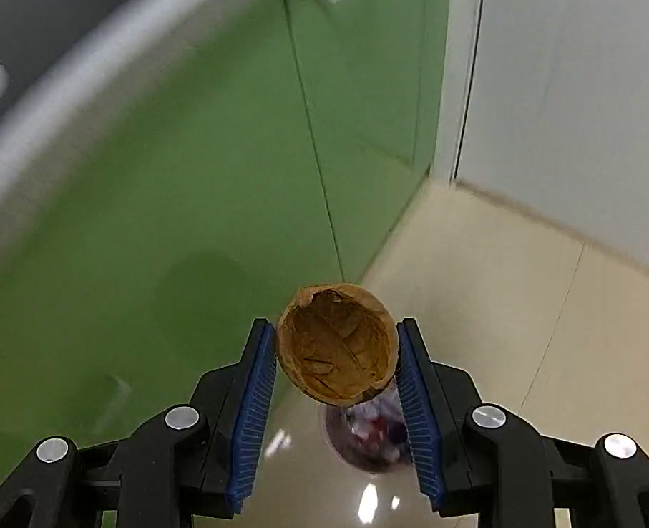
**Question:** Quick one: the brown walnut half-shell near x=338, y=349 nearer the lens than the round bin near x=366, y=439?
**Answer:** yes

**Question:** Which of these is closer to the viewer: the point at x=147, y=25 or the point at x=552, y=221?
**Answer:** the point at x=147, y=25

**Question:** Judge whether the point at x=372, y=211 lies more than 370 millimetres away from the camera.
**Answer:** yes

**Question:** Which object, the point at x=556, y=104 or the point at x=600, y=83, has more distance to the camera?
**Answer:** the point at x=556, y=104

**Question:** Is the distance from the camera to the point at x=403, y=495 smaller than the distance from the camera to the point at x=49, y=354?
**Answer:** no

